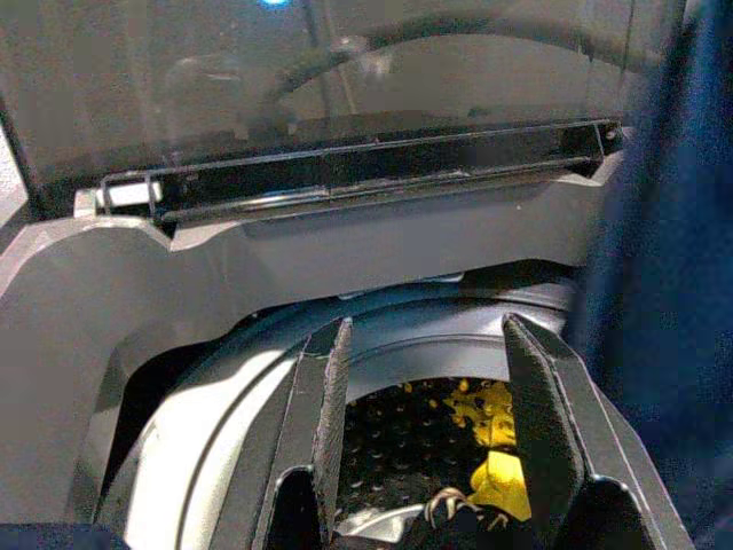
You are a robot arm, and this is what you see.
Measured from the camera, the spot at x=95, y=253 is 230 mm away.
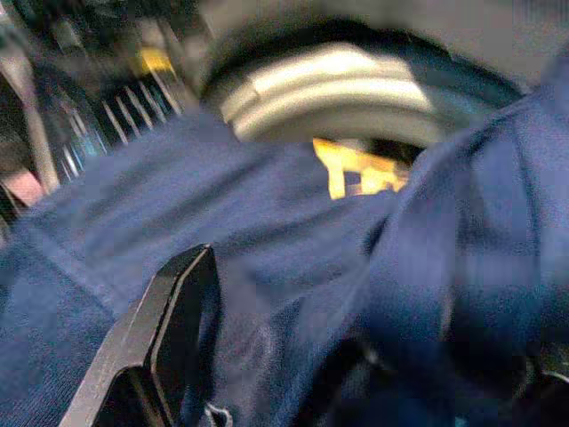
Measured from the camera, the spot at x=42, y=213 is 132 mm away.
